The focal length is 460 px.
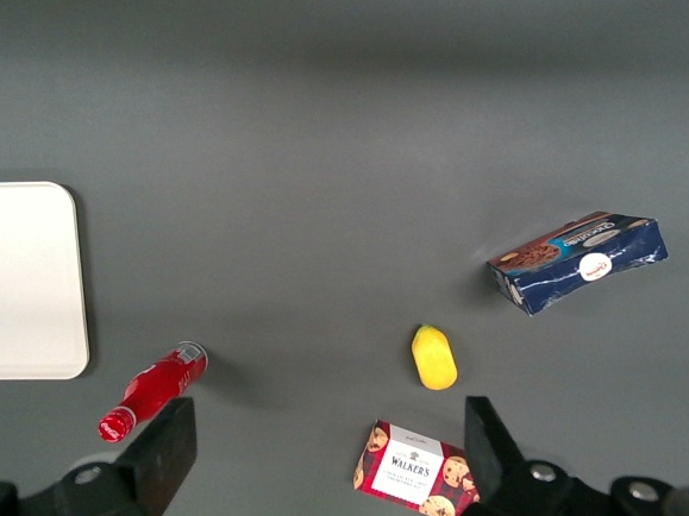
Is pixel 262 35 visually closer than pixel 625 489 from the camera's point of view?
No

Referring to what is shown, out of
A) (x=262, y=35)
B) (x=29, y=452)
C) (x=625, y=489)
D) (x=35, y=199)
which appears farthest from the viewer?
(x=29, y=452)

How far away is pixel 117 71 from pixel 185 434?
22.80 inches

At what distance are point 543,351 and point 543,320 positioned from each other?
0.042m

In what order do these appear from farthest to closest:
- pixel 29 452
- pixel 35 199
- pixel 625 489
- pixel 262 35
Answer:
pixel 29 452 → pixel 35 199 → pixel 262 35 → pixel 625 489

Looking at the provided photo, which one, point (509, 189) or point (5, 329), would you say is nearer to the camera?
point (509, 189)

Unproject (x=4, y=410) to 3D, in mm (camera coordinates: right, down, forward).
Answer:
(-478, 215, 654)

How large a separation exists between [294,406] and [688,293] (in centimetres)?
54.2

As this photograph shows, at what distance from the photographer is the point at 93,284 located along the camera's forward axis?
0.620 metres

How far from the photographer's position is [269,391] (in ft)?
2.065

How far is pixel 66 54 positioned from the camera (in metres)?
0.578

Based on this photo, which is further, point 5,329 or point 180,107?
point 5,329

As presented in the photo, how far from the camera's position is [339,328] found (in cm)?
61.2

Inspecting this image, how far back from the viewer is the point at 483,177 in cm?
57.5

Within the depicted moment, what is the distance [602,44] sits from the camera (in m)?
0.546

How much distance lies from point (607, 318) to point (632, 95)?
284 mm

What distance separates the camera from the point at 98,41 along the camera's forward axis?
0.574 metres

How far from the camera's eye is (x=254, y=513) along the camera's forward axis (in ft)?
2.158

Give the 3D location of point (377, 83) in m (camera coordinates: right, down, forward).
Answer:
(0.042, -0.217, 0.565)

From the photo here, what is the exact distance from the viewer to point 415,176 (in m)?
0.579

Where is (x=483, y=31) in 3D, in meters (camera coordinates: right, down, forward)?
(0.171, -0.279, 0.551)

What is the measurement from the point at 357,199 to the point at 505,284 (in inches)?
8.27

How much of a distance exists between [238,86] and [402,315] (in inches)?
14.23
